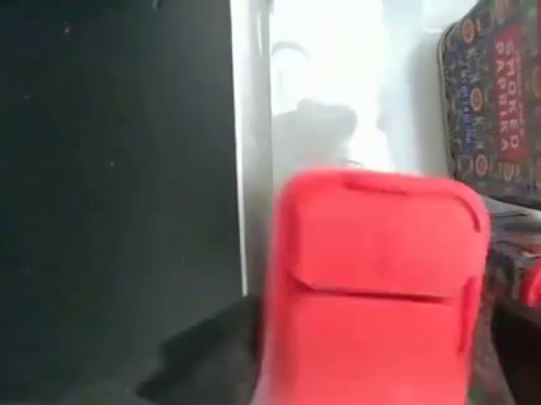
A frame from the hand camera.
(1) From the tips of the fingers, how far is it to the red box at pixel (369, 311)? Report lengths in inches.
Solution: 0.6
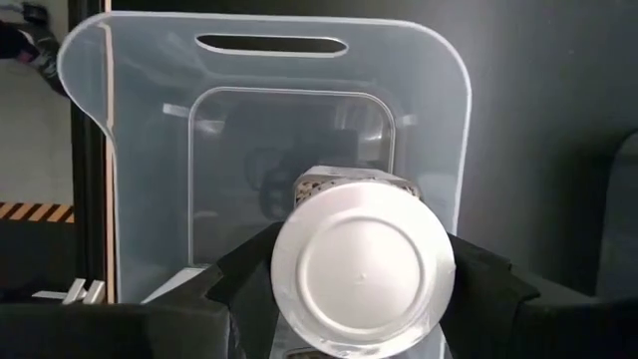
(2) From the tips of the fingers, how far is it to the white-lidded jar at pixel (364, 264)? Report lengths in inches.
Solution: 0.9
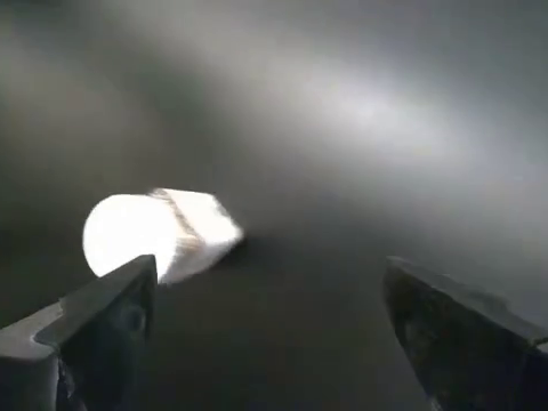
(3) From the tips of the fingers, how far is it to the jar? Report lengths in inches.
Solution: 3.4
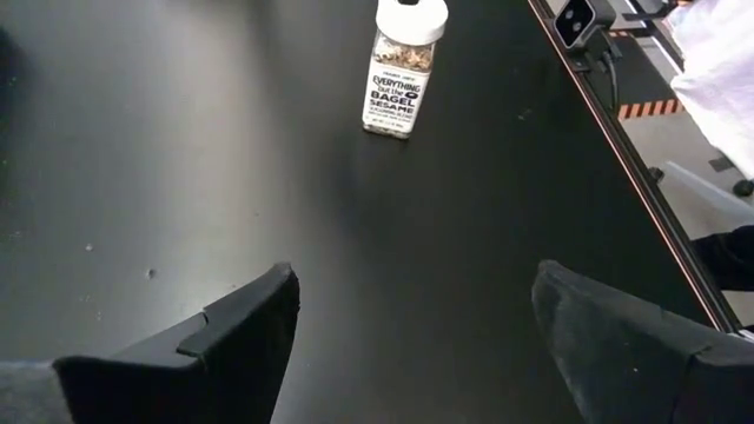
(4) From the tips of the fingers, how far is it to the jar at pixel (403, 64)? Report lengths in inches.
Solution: 7.5
